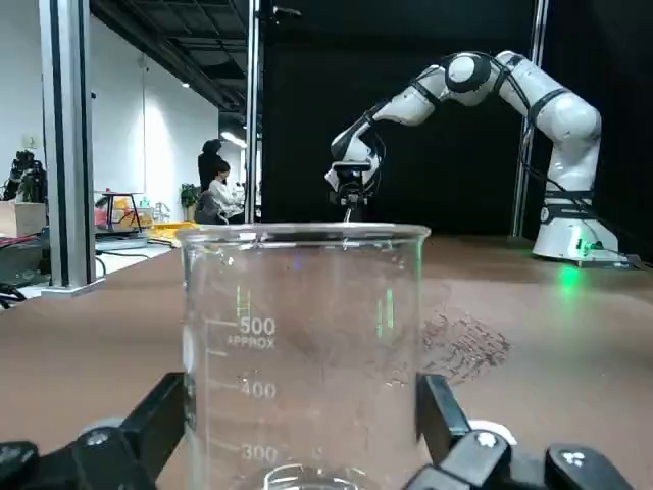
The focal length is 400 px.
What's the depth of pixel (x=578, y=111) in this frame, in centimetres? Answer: Approximately 86.9 cm.
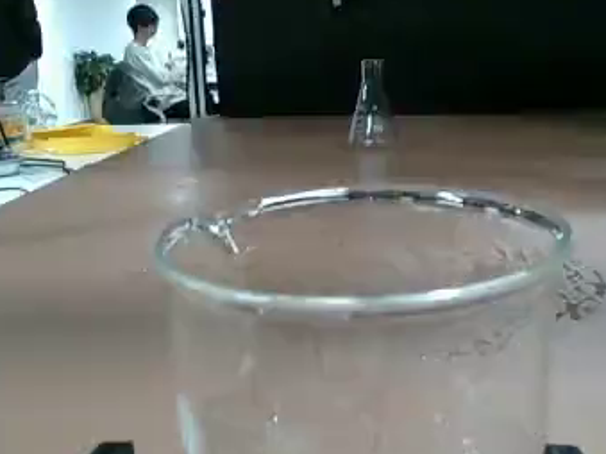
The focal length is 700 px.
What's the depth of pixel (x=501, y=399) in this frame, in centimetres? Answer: Approximately 14.3 cm.
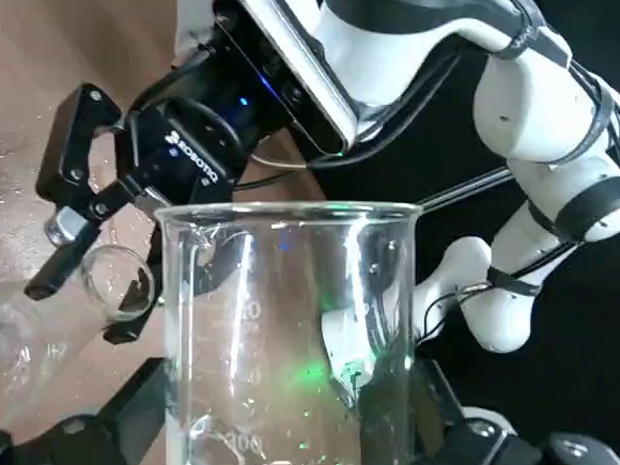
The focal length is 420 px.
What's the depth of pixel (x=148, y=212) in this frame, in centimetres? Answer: Approximately 25.0 cm.
